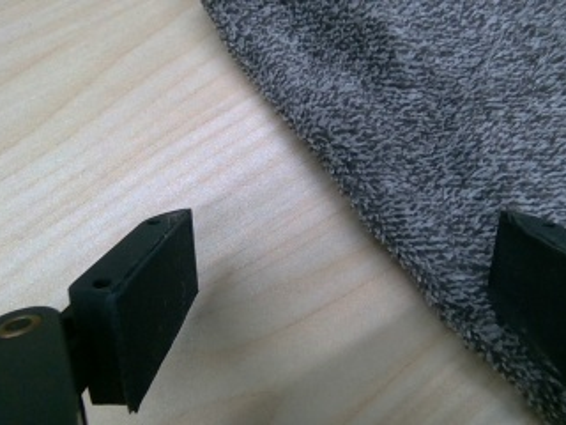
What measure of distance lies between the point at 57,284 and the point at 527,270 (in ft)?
0.397

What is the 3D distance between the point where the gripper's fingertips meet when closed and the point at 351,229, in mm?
4

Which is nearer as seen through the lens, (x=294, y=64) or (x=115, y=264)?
(x=115, y=264)

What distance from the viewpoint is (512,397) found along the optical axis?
9.2 cm

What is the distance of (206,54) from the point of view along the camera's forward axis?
0.138 metres

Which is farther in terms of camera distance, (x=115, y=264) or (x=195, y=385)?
(x=195, y=385)

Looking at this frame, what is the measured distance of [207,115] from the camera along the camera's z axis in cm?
12.9

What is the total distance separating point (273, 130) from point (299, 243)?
0.129 feet

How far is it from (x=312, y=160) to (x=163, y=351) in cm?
7.1

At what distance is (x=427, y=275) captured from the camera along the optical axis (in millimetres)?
90

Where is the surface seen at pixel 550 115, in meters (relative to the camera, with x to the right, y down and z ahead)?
(0.075, -0.027, 0.102)

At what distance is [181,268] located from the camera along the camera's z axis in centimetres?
8.6

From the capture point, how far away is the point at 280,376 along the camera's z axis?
0.101 meters

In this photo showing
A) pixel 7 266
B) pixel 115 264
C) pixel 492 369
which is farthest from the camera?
pixel 7 266

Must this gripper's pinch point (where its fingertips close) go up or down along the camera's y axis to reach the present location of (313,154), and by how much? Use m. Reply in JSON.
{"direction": "up", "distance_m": 0.024}

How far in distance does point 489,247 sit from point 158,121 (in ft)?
0.351

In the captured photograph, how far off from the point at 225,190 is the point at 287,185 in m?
0.019

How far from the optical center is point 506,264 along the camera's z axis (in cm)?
8.1

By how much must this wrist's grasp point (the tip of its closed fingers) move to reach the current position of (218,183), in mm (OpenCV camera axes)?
(-38, -16, 9)

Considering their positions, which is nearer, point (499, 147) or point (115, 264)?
point (115, 264)

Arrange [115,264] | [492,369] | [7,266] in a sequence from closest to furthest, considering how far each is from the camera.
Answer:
[115,264], [492,369], [7,266]

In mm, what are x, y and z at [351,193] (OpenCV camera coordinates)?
(18, -5, 98)

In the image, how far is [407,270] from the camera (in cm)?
9.7

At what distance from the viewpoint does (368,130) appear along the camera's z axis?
0.333 feet

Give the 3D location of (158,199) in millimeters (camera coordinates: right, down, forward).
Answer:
(-38, -4, 120)

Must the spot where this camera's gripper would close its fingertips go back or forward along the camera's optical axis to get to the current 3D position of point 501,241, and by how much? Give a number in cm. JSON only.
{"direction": "back", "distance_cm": 2.9}
